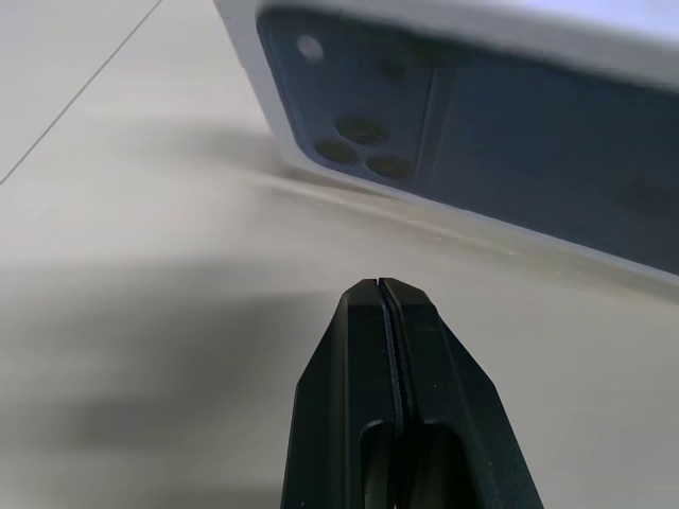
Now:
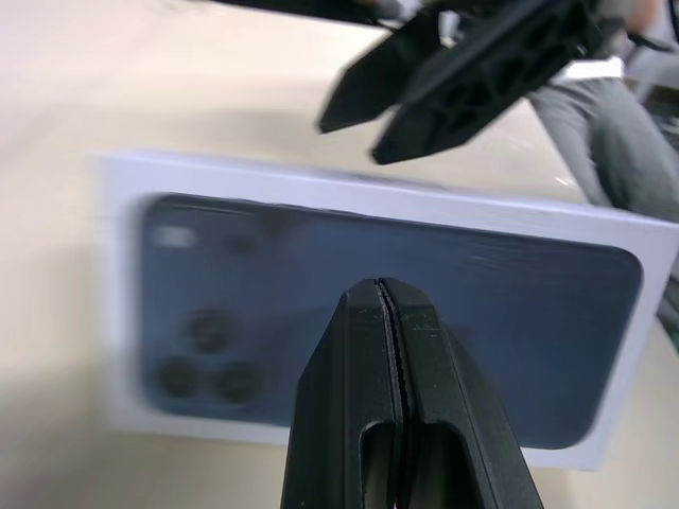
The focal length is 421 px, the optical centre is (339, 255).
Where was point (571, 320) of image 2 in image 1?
out of view
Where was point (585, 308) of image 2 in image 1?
out of view
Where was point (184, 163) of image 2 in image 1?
out of view
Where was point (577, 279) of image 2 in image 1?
out of view
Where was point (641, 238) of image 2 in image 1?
out of view
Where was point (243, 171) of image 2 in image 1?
out of view
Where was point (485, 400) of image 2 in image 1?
on the gripper
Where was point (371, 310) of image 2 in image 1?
on the gripper
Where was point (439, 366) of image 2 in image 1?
on the gripper
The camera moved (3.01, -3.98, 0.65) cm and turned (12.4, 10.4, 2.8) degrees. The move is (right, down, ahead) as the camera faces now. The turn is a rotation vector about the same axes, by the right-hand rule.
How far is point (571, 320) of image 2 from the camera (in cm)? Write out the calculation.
Same point in image 1: out of view, so can't triangulate
Depth ≈ 11.9 cm
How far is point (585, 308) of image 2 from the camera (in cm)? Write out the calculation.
Same point in image 1: out of view, so can't triangulate
Depth ≈ 11.8 cm
